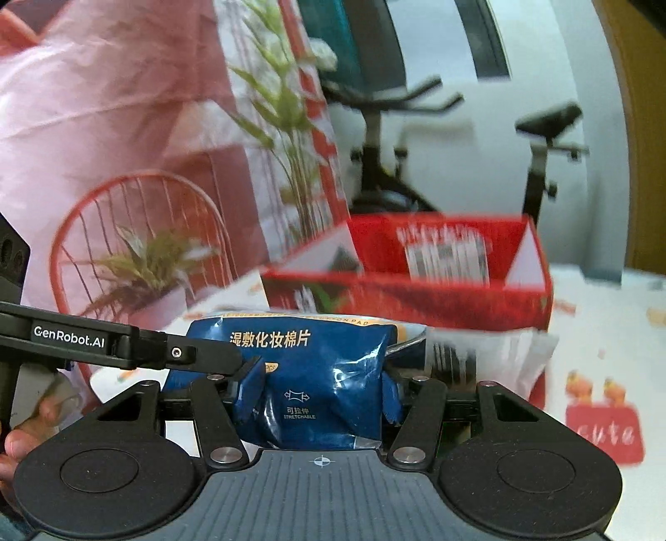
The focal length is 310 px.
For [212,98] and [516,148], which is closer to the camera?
[212,98]

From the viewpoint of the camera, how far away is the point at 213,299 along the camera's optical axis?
63.9 cm

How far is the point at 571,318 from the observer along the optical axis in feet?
1.062

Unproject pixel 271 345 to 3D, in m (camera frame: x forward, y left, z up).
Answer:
(0.158, 0.025, -0.029)

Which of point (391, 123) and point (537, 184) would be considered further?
point (391, 123)

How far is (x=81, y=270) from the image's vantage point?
413 millimetres

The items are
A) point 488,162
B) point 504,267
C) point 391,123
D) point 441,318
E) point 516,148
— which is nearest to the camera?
point 441,318

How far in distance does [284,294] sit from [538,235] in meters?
1.151

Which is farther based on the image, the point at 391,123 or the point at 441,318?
the point at 391,123

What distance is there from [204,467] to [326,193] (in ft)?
3.122

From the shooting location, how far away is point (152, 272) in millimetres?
535

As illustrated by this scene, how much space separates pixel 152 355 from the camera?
129mm

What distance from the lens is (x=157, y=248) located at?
538mm

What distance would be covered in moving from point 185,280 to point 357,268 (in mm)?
350

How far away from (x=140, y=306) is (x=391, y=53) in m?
1.447

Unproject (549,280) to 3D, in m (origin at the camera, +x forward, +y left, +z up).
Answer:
(0.203, -0.187, 0.008)

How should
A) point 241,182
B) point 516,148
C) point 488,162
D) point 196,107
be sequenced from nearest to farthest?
point 196,107, point 241,182, point 516,148, point 488,162

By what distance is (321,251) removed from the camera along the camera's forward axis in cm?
44.9

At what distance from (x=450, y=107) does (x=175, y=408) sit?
123.4 centimetres

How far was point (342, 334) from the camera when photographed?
146 mm

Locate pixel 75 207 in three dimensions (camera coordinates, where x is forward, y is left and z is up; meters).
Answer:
(0.387, 0.410, 0.139)

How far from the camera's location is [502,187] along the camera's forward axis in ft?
3.316

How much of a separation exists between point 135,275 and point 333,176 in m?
0.685
